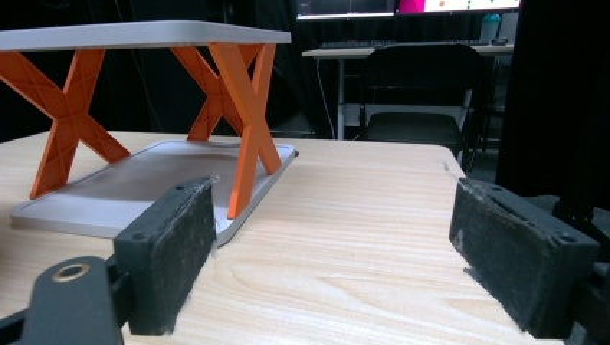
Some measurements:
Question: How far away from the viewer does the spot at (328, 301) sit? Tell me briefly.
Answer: The spot at (328, 301) sits 0.209 m from the camera.

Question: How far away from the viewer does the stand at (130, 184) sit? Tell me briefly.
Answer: The stand at (130, 184) sits 0.371 m from the camera.

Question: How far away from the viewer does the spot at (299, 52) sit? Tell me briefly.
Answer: The spot at (299, 52) sits 2.181 m from the camera.

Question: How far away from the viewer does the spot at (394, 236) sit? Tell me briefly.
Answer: The spot at (394, 236) sits 0.276 m from the camera.

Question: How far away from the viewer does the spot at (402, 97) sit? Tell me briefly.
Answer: The spot at (402, 97) sits 1.984 m from the camera.

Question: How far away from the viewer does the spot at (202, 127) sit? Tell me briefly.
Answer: The spot at (202, 127) sits 0.509 m from the camera.

